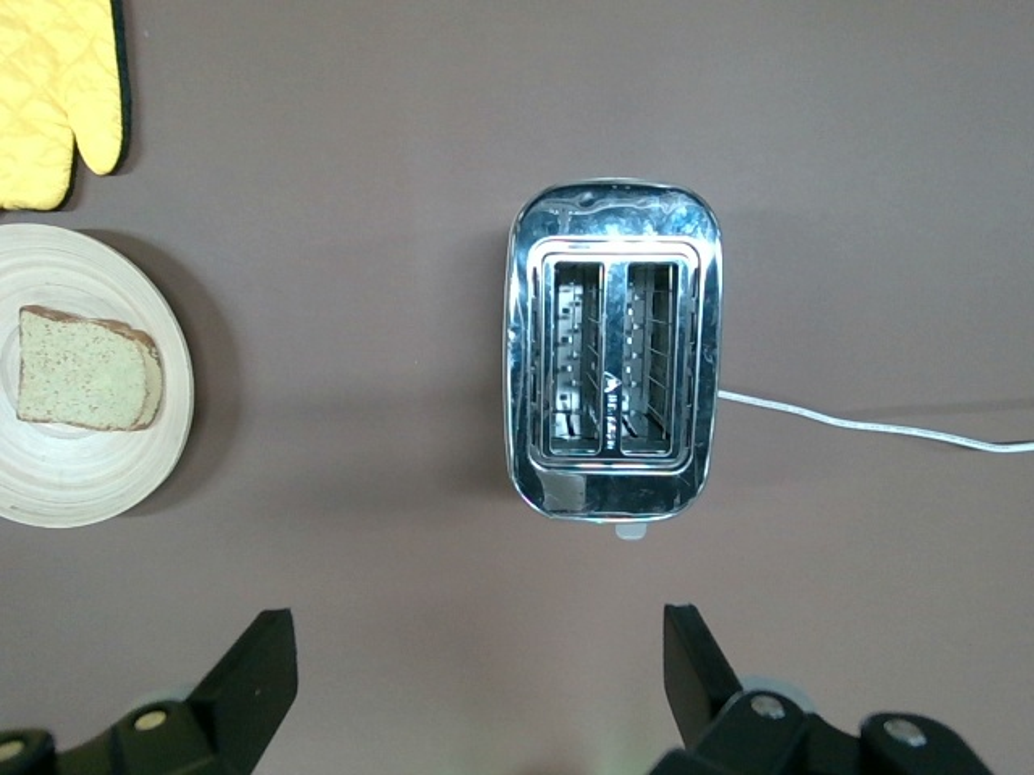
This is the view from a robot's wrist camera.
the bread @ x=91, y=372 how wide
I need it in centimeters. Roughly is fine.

Approx. 15 centimeters

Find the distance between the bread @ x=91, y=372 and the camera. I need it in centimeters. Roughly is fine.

Approx. 62 centimeters

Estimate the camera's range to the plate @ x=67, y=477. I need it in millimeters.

Approx. 651 millimeters

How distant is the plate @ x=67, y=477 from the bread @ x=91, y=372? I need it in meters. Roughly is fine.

Approx. 0.13 meters

